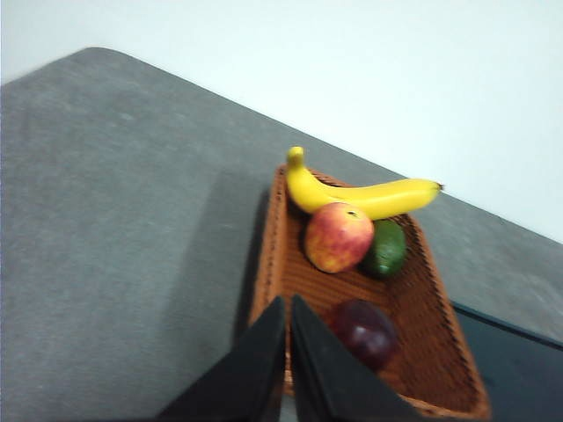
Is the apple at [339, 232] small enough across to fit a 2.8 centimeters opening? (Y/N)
N
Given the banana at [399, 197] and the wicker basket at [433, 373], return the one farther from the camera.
banana
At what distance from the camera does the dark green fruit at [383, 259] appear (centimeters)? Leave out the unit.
43.1
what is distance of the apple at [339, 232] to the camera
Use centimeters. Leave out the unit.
39.8
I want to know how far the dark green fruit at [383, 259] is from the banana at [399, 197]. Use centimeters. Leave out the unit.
8.3
